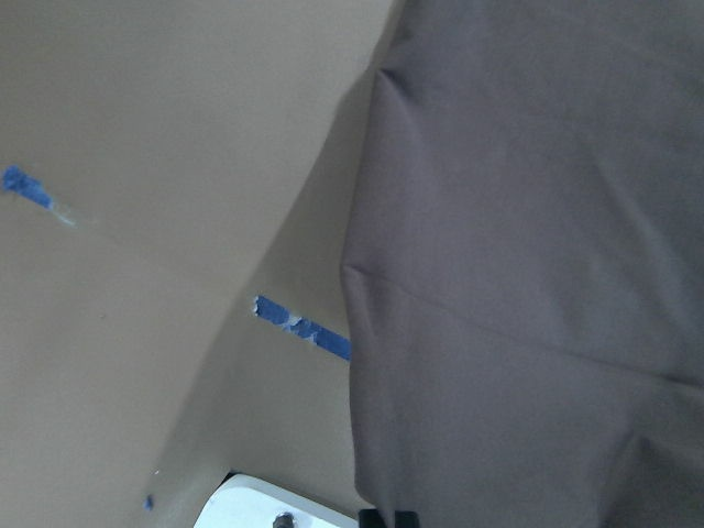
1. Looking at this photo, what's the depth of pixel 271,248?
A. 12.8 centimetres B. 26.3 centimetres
B
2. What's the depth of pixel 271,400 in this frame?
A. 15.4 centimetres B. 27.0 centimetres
B
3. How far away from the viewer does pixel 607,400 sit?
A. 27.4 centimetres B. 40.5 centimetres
A
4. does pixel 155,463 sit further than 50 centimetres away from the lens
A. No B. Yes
A
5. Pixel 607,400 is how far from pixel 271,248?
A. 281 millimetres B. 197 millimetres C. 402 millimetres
B
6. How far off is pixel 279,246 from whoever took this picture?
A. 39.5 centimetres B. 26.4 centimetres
B
